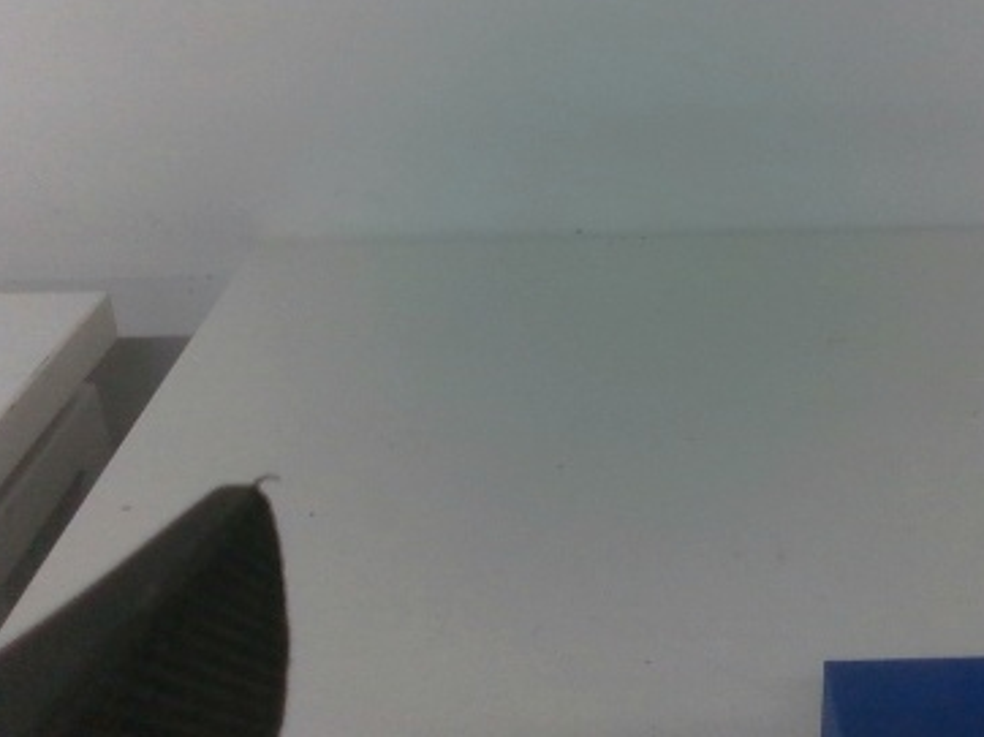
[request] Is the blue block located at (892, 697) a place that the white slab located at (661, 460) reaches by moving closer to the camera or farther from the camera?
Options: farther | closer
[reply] closer
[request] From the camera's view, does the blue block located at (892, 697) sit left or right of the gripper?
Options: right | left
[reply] right
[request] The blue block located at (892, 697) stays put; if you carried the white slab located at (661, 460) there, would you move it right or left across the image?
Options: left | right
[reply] right
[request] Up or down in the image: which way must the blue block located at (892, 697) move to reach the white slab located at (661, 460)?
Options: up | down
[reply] up
